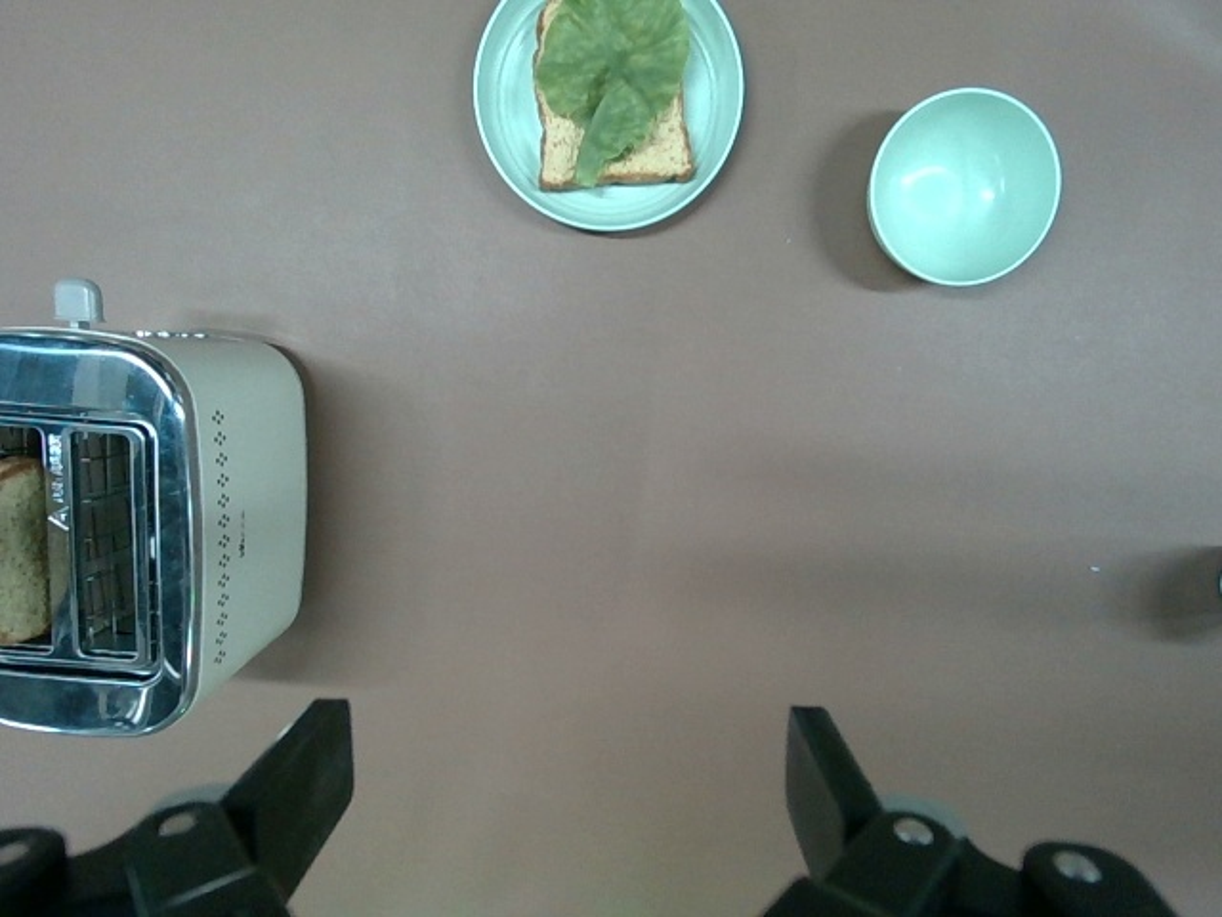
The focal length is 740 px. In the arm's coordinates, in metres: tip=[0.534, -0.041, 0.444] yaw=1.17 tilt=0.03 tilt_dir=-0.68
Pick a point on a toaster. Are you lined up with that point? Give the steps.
Toaster: at (159, 440)
Spot straight below the gripper: (609, 478)
Gap right in the image ≈ -0.259 m
Gap up in the image ≈ 0.052 m
Image right, in the arm's axes = (cos(yaw), sin(yaw)) = (cos(1.17), sin(1.17)) = (0.390, 0.921)
Image up, in the arm's axes = (-sin(yaw), cos(yaw)) = (-0.921, 0.390)
Move = gap right × image right + gap up × image up = -0.259 × (0.390, 0.921) + 0.052 × (-0.921, 0.390) = (-0.149, -0.218) m
Target = tip + move = (0.534, -0.041) + (-0.149, -0.218) = (0.385, -0.259) m
Length of the move = √((-0.149)² + (-0.218)²) = 0.264 m
Lined up (within 0.02 m)? 0.264 ≥ 0.02, so no
